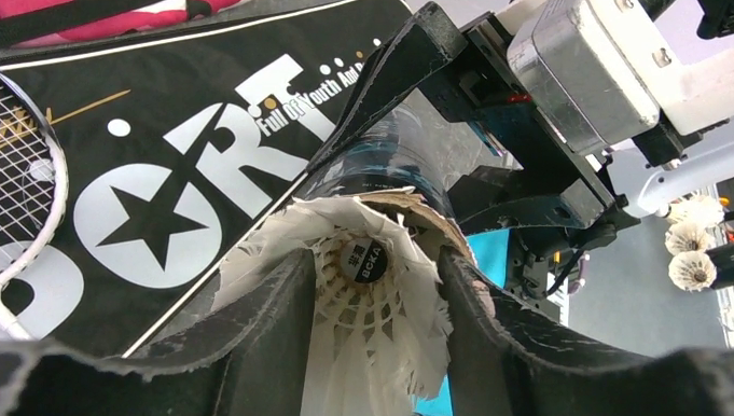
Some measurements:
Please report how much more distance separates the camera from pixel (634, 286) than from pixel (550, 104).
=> About 549 millimeters.
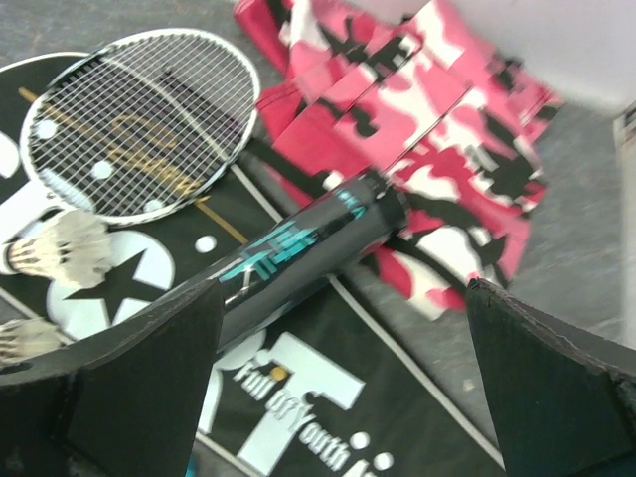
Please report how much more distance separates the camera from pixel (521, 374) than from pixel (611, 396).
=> About 36 millimeters.
